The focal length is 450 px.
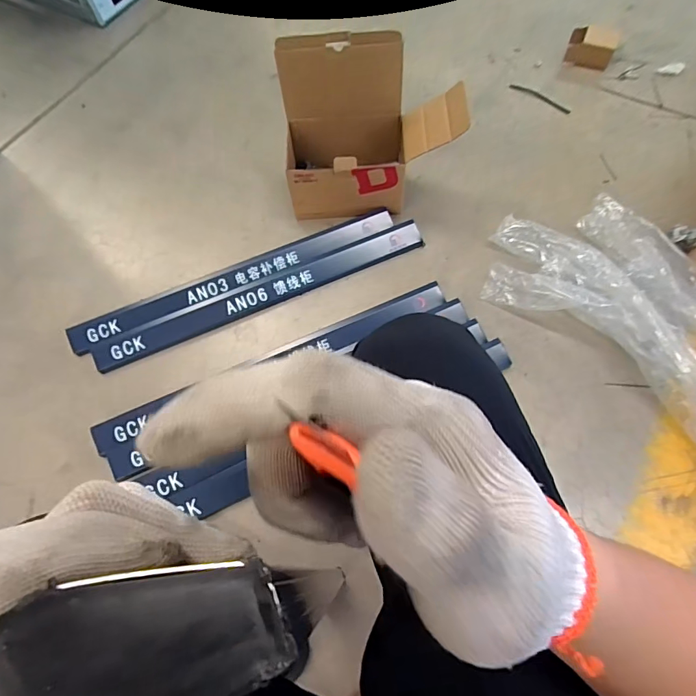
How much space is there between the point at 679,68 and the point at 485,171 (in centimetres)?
74.9

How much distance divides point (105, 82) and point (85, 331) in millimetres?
976

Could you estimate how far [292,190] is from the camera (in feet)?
3.53

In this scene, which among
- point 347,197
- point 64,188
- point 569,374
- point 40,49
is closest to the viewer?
point 569,374

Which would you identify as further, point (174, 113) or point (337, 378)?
point (174, 113)

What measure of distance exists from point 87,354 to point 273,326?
42.5 cm

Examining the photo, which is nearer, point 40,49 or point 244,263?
point 244,263

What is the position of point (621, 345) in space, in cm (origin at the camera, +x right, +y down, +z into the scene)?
(60.1, -0.5, 98.6)

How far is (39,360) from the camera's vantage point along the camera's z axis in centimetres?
100.9

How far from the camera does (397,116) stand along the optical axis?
108.9cm

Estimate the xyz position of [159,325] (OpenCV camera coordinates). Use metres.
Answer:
(-0.435, -0.052, 1.035)

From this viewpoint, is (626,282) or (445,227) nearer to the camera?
(626,282)

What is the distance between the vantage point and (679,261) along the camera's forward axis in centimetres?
101.2

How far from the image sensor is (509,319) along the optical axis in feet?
3.34

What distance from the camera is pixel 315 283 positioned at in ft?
3.55

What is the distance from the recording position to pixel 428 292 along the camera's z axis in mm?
1030

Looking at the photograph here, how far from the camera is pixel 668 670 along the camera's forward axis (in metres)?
0.26

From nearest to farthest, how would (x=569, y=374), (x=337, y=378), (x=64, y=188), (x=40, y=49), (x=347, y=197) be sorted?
(x=337, y=378)
(x=569, y=374)
(x=347, y=197)
(x=64, y=188)
(x=40, y=49)

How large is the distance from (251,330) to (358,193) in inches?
16.54

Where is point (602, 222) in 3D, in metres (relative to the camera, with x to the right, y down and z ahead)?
(0.643, -0.318, 1.134)

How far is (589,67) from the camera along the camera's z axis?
4.658 feet

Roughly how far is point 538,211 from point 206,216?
0.87m

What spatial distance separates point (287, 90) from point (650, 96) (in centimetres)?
113.3
